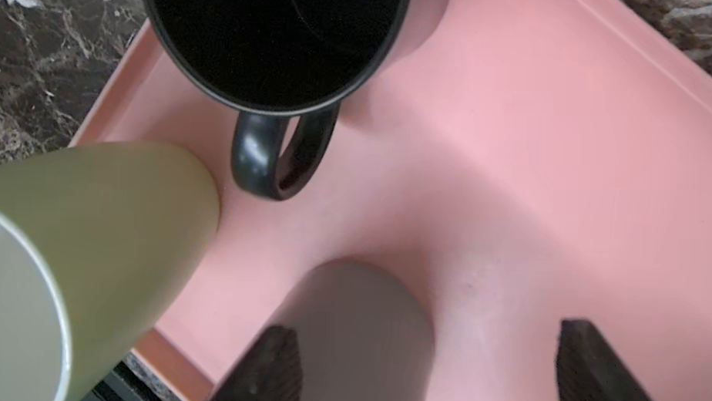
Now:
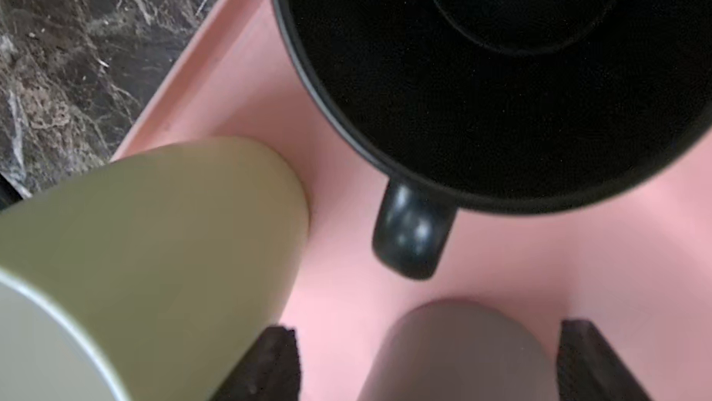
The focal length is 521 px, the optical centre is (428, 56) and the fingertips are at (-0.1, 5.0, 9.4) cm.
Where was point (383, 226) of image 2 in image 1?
[238, 157]
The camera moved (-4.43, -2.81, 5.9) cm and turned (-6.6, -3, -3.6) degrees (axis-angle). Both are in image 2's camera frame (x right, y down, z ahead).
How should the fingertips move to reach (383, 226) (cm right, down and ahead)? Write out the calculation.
Match in image 1: (238, 157)
Lens distortion: small
With the camera's turn undone = (238, 157) rotated by (6.6, 3, 3.6) degrees = (267, 84)
Parallax in y = 84 - 226 = -142 px
Pixels from centre = 84 - 56 = 28 px
Depth = (focal length * move down - pixels from centre * move ahead) / parallax = (521 * (-2.81) - 28 * 5.9) / (-142) = (-1464.01 - 165.2) / (-142) = -1629.21 / (-142) = 11.5 cm
Right of the camera ~ -1.0 cm
Down from the camera ~ 3.5 cm
From the fingertips = (right, down, depth) - fingertips = (-1.0, 3.5, 11.5) - (-0.1, 5.0, 9.4) = (-0.9, -1.5, 2.1) cm
Between the fingers? no
